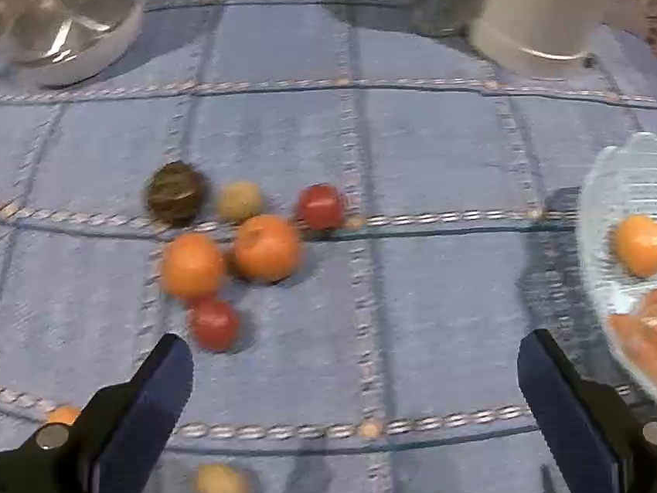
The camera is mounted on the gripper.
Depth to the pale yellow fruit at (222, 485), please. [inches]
7.7 in

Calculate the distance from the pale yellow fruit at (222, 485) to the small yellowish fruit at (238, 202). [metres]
0.166 m

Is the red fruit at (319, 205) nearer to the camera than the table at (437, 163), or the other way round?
the red fruit

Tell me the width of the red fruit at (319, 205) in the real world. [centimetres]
3.1 cm

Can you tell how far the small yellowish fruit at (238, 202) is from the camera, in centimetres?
28.7 cm

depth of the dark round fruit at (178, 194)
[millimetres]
287 mm

